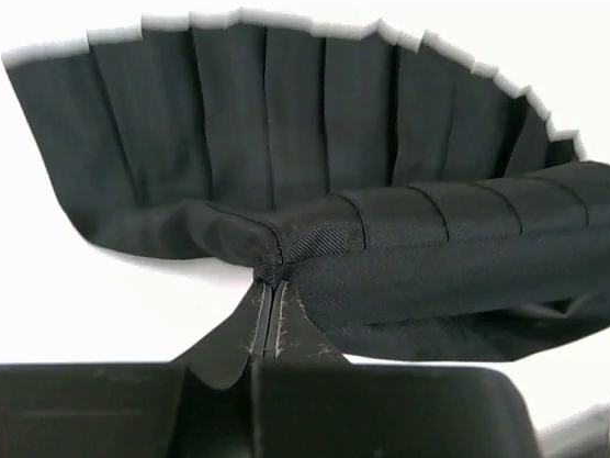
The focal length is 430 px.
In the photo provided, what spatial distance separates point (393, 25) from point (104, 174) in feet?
0.908

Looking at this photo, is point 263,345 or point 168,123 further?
point 168,123

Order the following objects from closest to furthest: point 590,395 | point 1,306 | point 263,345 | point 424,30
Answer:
point 263,345 < point 1,306 < point 424,30 < point 590,395

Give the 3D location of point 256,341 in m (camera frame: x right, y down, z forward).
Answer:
(-0.011, 0.024, 0.092)

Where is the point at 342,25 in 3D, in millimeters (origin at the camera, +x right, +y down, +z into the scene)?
(32, -171, 369)

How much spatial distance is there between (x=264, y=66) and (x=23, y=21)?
16.2cm

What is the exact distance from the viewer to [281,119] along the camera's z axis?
1.083 feet

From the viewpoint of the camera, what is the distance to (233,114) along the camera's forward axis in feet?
1.054

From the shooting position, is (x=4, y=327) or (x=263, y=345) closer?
(x=263, y=345)

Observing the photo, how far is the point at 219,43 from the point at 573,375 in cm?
56.8

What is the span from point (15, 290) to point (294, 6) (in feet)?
0.979

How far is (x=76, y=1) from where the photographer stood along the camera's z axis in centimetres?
28.6

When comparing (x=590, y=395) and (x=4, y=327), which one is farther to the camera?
(x=590, y=395)

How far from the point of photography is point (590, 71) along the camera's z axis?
1.663 feet

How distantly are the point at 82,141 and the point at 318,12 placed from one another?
0.213 metres

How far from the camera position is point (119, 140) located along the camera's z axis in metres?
0.300

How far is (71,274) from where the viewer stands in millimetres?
299

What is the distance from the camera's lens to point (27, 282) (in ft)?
0.945

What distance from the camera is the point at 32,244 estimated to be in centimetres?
28.7

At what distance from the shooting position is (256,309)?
0.372 ft

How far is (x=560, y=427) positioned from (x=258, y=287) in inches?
23.13

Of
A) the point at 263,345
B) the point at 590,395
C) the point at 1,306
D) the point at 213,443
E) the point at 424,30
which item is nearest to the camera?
the point at 213,443

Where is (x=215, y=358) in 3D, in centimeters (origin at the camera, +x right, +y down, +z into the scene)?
(-1.7, 2.5, 8.1)
